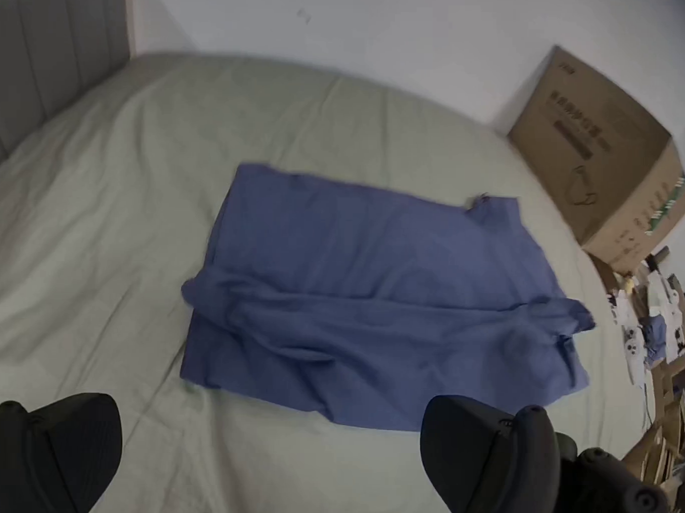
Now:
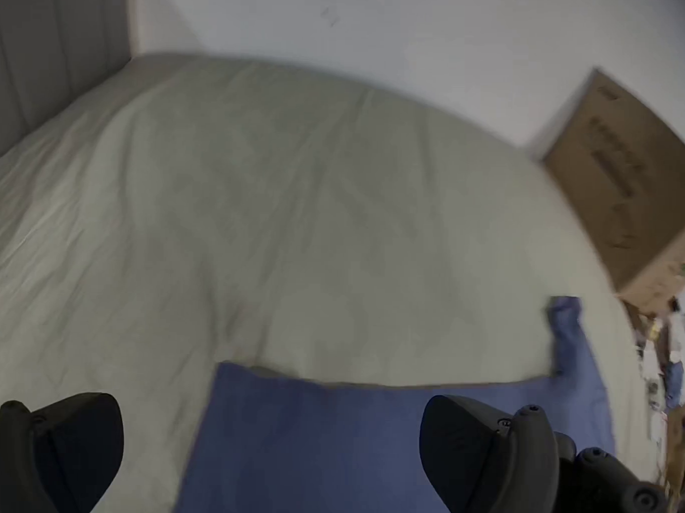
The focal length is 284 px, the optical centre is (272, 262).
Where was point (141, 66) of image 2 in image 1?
[140, 65]
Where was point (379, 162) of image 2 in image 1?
[342, 131]
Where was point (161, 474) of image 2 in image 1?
[172, 337]
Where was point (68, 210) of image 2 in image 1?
[96, 169]
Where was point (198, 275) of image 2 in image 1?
[201, 204]
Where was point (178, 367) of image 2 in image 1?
[187, 261]
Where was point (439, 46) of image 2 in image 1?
[403, 36]
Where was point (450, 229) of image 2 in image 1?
[401, 178]
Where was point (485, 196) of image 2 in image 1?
[438, 157]
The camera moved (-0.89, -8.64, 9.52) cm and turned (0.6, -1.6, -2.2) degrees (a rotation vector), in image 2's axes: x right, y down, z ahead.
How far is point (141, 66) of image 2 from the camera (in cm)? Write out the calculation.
Same point in image 1: (140, 65)
Lens distortion: too large to triangulate
Depth by eye ≈ 58.7 cm
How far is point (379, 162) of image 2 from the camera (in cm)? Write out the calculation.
Same point in image 1: (342, 131)
Lens distortion: too large to triangulate
Depth by eye ≈ 41.6 cm
